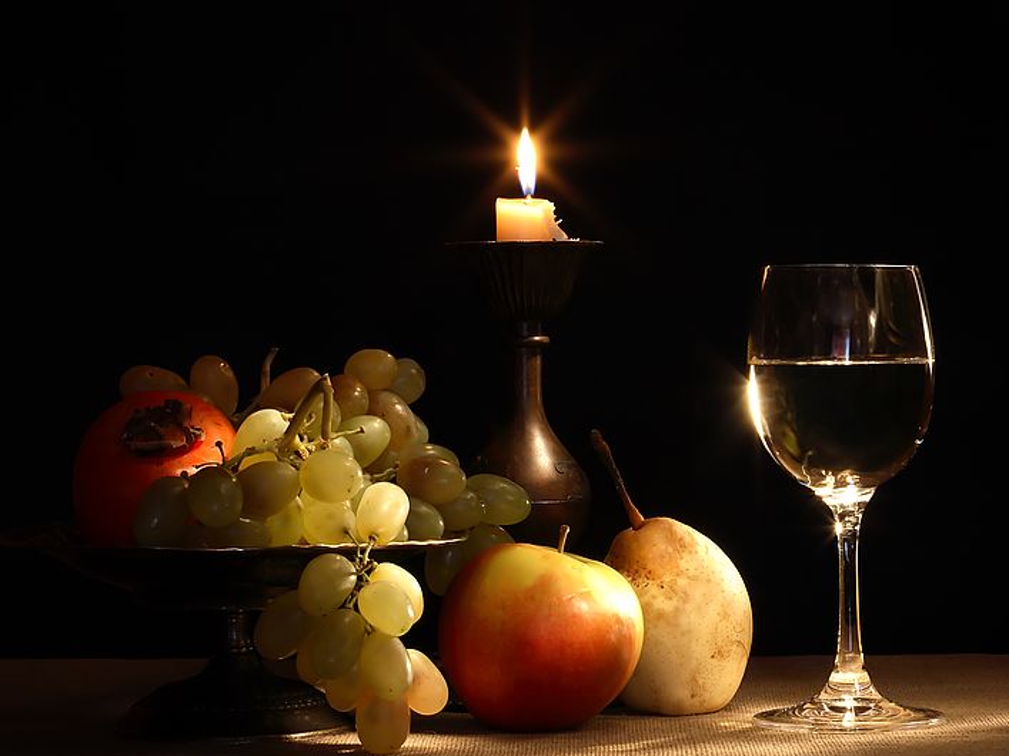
> Please estimate the real-world length of the wine glass at <841, 435>, taking its longest visible dimension. I need it in millimeters. Number only.
185
> Where along the depth axis is the fruit bowl at <236, 661>, counting from the camera (millimeters)? Number only.
1158
> How wide must the gripper open to fit around the red apple at <538, 636> (millimeters)? Number only.
79
